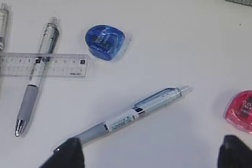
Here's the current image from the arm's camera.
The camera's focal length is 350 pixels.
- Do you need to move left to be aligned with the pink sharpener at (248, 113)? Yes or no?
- No
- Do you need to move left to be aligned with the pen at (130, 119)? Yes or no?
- Yes
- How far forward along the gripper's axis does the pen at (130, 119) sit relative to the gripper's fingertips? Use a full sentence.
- Along where the gripper points, the separation between its tips and the pen at (130, 119) is 7.9 in.
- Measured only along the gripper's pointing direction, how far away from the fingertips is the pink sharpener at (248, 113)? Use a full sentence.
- Along the gripper's pointing direction, the pink sharpener at (248, 113) lies ahead of the fingertips by 7.4 in.
